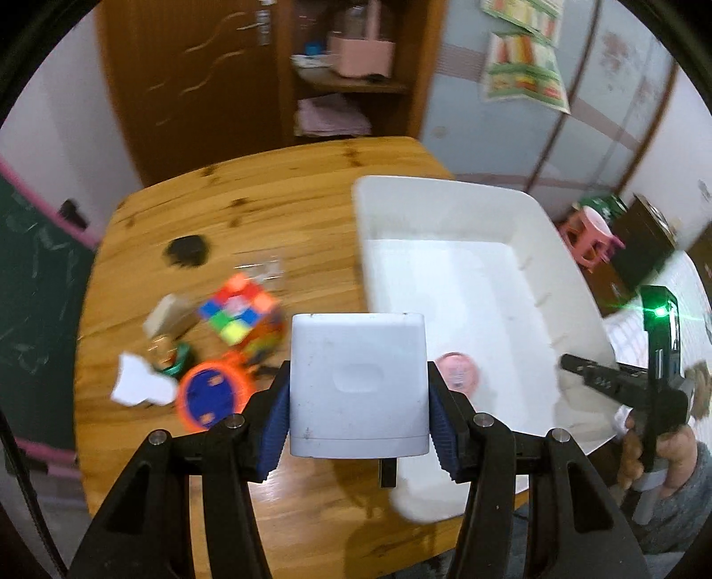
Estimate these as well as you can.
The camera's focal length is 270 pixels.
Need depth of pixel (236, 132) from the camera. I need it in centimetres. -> About 113.4 centimetres.
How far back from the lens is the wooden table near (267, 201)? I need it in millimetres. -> 386 millimetres.
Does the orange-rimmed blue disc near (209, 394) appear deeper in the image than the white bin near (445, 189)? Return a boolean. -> False
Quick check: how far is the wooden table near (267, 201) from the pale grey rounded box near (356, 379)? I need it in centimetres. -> Roughly 36.8 centimetres.
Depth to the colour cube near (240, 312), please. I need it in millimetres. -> 225 millimetres from the camera.
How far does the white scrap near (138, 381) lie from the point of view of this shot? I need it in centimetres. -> It's roughly 20.8 centimetres from the lens.
